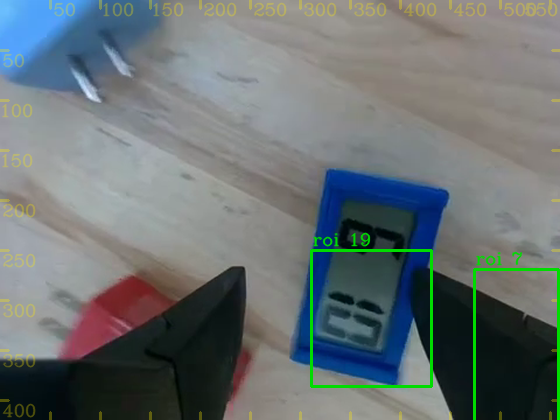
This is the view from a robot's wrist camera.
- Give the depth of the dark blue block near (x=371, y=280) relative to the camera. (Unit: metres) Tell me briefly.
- 0.112 m.
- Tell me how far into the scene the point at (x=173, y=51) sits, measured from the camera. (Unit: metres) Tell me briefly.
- Roughly 0.127 m from the viewpoint.
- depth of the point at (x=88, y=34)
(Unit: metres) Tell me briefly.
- Roughly 0.113 m from the viewpoint.
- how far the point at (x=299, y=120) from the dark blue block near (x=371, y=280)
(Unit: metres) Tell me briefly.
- Around 0.055 m.
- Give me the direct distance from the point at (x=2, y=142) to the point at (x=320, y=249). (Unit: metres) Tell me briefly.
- Estimated: 0.126 m.
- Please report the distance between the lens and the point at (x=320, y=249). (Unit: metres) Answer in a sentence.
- The camera is 0.113 m from the point at (x=320, y=249).
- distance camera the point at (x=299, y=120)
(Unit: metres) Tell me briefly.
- Depth: 0.123 m.
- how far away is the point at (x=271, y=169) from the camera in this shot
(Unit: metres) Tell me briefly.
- 0.127 m from the camera.
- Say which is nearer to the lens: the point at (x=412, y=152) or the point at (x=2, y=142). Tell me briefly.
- the point at (x=412, y=152)
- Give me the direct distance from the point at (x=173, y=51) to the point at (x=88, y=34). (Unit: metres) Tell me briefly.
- About 0.025 m apart.
